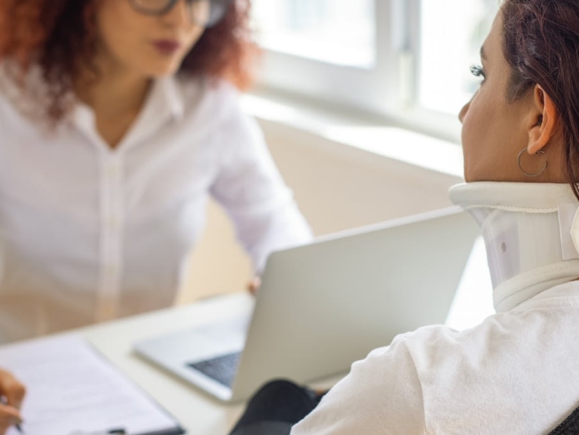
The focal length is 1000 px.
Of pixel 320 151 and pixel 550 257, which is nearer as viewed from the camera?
pixel 550 257

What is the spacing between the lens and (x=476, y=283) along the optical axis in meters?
1.45

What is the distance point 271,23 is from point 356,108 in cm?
60

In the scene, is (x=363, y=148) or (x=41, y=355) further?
(x=363, y=148)

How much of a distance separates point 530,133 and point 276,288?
470 millimetres

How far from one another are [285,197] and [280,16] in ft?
3.54

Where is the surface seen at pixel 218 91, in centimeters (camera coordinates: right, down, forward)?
(-14, -25, 199)

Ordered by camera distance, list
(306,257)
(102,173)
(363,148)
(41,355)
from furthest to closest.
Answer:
(363,148)
(102,173)
(41,355)
(306,257)

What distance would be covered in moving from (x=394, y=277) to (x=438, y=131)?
99cm

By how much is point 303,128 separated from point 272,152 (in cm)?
19

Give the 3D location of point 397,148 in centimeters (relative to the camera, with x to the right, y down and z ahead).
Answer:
(23, -15, 217)

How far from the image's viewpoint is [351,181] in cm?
232

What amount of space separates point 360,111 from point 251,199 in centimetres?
59

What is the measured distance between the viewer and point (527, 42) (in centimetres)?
83

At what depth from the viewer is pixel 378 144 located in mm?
2223

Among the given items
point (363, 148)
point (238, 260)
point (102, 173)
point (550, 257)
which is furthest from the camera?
point (238, 260)

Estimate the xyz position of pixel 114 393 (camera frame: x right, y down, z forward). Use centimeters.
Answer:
(-23, 24, 135)

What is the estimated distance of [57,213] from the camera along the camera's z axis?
1.84 m

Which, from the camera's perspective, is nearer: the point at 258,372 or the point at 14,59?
the point at 258,372

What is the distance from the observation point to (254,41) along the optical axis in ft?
6.86

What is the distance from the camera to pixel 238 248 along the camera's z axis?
2847 millimetres

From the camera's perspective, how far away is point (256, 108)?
2709mm

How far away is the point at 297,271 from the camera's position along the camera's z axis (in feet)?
3.99
